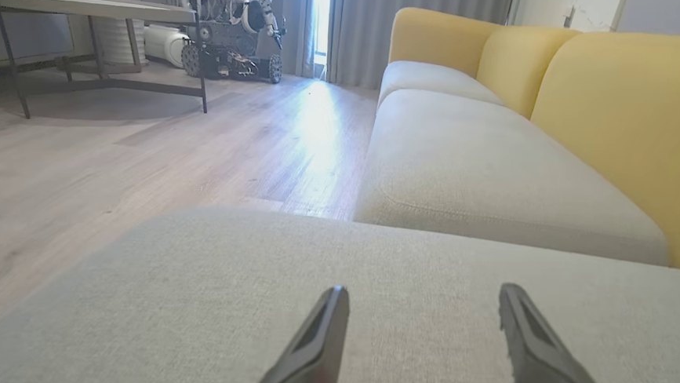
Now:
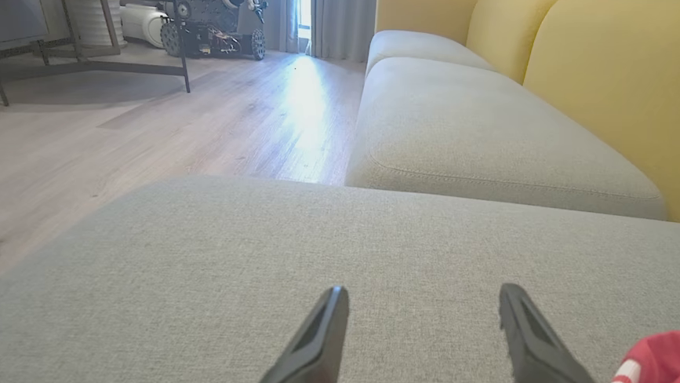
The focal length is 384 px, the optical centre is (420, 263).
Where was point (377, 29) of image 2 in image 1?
[391, 59]
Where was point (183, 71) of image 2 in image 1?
[201, 92]
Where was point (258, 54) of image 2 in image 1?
[274, 78]
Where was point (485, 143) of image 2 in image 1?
[492, 181]
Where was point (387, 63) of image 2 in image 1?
[400, 95]
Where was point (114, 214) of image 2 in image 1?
[133, 246]
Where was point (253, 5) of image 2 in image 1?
[272, 31]
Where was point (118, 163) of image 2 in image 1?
[132, 180]
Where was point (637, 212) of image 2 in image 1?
[640, 254]
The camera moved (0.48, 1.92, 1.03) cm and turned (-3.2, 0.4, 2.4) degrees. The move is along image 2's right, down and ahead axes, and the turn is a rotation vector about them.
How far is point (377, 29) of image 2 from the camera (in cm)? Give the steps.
In image 1: (391, 59)
Lens distortion: small
Corrected for the turn = (391, 59) rotated by (3.2, -0.4, -2.4) degrees = (378, 32)
Parallax in y = 32 - 29 = 3 px, too small to triangulate
Depth by eye ≈ 257.7 cm
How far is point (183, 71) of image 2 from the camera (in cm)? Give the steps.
In image 1: (201, 92)
Lens distortion: small
Corrected for the turn = (201, 92) rotated by (3.2, -0.4, -2.4) degrees = (184, 75)
Parallax in y = 75 - 71 = 4 px, too small to triangulate
Depth by eye ≈ 185.9 cm
